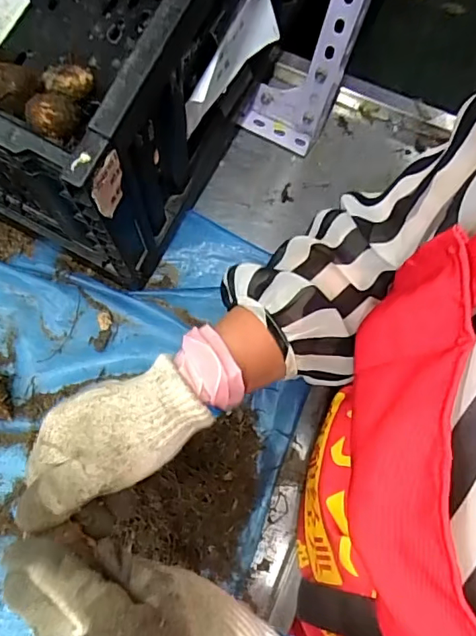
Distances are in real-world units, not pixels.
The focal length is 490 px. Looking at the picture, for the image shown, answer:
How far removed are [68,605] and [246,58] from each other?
0.451 metres

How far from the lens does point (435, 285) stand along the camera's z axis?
0.251 m

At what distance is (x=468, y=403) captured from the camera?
21.4cm

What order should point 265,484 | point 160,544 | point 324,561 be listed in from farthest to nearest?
point 265,484 > point 160,544 > point 324,561

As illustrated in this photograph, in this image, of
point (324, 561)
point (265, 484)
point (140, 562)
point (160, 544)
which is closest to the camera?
point (140, 562)

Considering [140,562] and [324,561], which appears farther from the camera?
[324,561]

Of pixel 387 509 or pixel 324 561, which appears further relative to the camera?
pixel 324 561

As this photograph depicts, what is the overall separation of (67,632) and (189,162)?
403 millimetres

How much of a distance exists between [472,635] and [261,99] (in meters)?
0.521

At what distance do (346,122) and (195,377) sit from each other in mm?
413

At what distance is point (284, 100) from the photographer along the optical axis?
22.05 inches

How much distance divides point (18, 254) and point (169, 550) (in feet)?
1.066

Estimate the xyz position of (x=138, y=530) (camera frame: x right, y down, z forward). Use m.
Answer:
(-0.087, 0.185, 0.393)

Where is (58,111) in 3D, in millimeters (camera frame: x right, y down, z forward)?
(-175, -192, 489)

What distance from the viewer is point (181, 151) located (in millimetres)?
463

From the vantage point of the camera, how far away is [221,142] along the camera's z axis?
53.1 cm

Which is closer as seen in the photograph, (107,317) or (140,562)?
(140,562)

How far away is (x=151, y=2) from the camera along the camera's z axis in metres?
0.563

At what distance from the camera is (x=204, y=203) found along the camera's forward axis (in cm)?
54.0

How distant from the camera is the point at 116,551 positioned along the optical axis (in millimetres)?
275

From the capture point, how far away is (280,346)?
32.7 centimetres

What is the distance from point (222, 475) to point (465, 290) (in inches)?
10.98

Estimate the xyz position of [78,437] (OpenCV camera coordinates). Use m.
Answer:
(-0.095, 0.071, 0.272)
